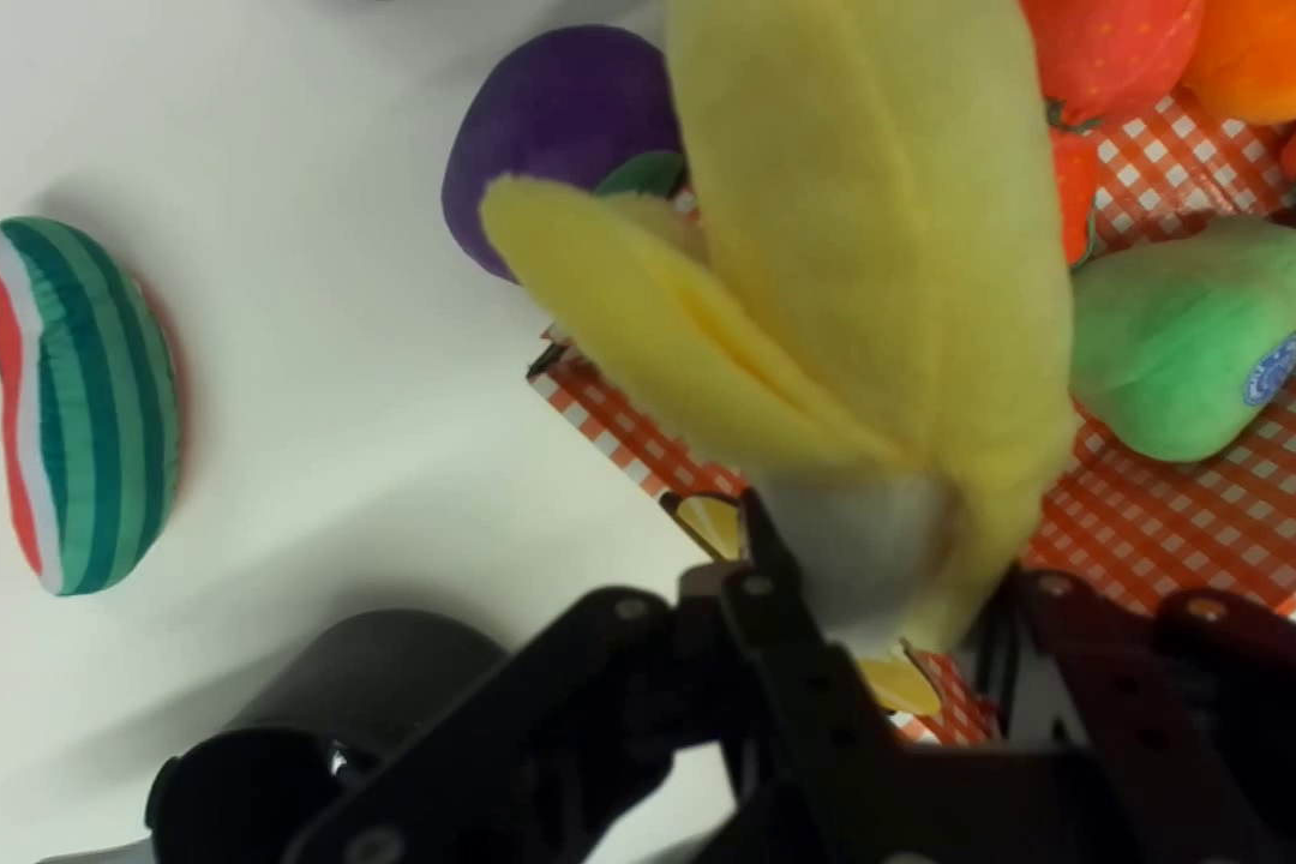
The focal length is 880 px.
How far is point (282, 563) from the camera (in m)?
0.344
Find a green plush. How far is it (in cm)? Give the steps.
Location: (1212, 336)
Endpoints: (1175, 240), (1238, 433)
Size in the image = √((1238 - 1175)² + (433 - 240)²) = 203 px
True size ≈ 5.8 cm
Depth = focal length · true size / size in the image = 880 · 5.8 / 203 = 25.1 cm
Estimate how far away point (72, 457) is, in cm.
28.6
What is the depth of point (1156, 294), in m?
0.244
